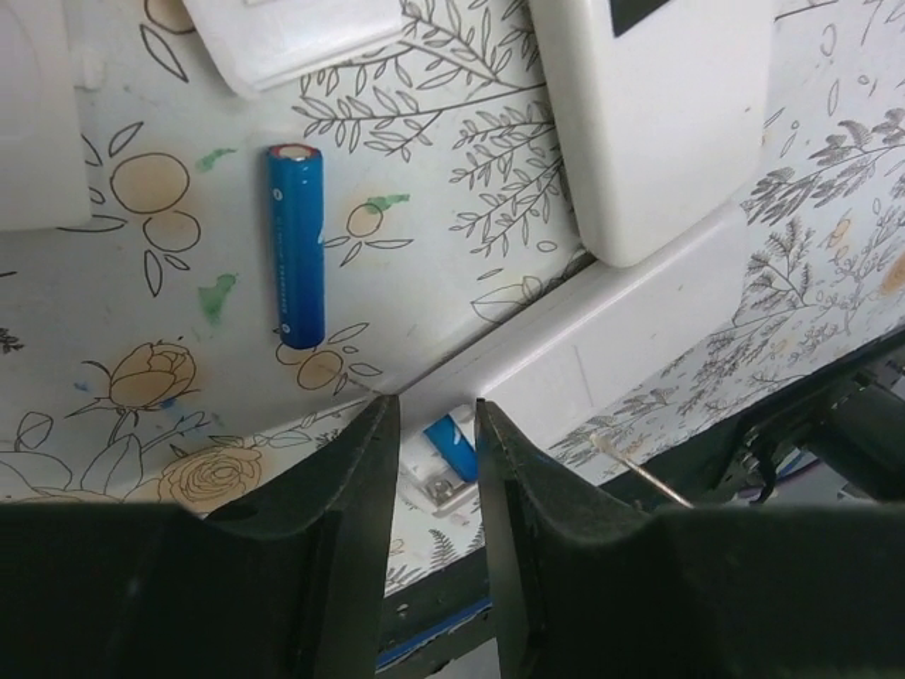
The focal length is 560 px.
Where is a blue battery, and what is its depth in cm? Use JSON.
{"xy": [293, 163], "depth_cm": 9.9}
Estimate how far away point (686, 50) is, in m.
0.114
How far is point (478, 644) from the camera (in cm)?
33.5
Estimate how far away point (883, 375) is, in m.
0.386
